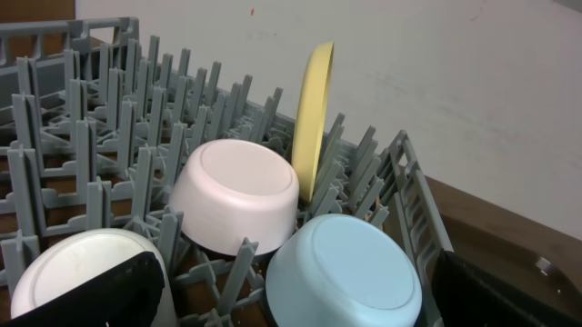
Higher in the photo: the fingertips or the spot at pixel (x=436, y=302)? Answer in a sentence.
The fingertips are higher in the photo.
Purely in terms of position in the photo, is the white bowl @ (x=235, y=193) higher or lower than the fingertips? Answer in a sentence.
The white bowl @ (x=235, y=193) is higher in the photo.
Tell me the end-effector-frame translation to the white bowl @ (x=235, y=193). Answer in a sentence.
It's 1.7 inches left, 1.8 inches down and 4.7 inches forward in the gripper's frame.
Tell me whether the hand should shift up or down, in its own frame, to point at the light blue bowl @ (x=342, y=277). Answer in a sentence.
It's down in the gripper's frame.
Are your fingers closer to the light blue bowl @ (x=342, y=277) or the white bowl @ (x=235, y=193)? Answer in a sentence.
That's the light blue bowl.
